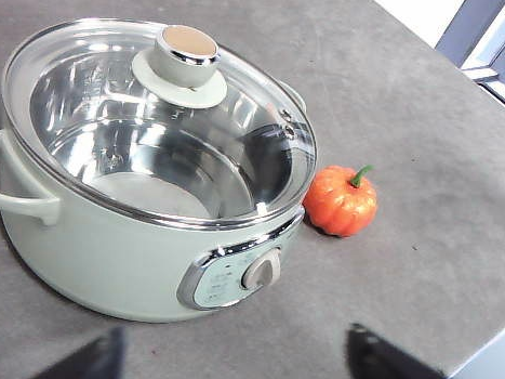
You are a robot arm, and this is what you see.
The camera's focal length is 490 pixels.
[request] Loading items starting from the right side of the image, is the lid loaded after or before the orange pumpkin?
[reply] after
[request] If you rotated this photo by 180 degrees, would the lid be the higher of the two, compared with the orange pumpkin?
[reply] no
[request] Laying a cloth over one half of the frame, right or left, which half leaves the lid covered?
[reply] left
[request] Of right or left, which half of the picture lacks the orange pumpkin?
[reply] left
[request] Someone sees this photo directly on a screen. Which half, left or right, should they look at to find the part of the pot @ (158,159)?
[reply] left
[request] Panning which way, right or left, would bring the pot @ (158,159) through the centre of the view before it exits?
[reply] left
